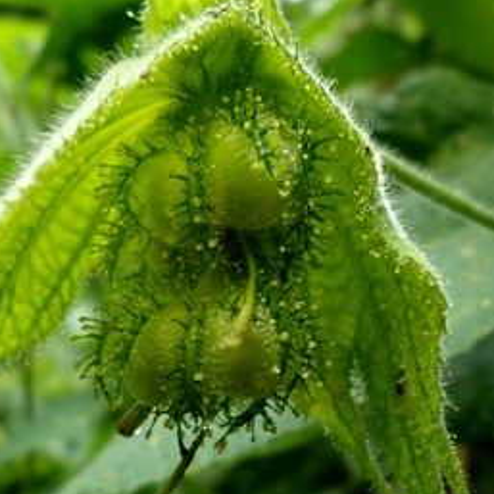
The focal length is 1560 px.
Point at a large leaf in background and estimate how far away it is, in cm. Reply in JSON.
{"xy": [481, 170], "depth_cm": 13.9}
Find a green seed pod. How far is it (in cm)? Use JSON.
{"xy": [247, 179], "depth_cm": 10.0}
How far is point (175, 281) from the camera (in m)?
0.103
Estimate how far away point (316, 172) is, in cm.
10.1
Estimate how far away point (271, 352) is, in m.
0.098
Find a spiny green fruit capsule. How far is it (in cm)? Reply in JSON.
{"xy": [204, 356], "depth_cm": 9.8}
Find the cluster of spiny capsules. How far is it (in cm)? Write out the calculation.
Location: (210, 270)
Opposite edges: (179, 435), (245, 89)
Size in the image = √((245 − 179)² + (435 − 89)²) = 352 px
True size ≈ 2.3 cm
Distance = focal length × true size / size in the image = 1560 × 2.3 / 352 = 10.2 cm
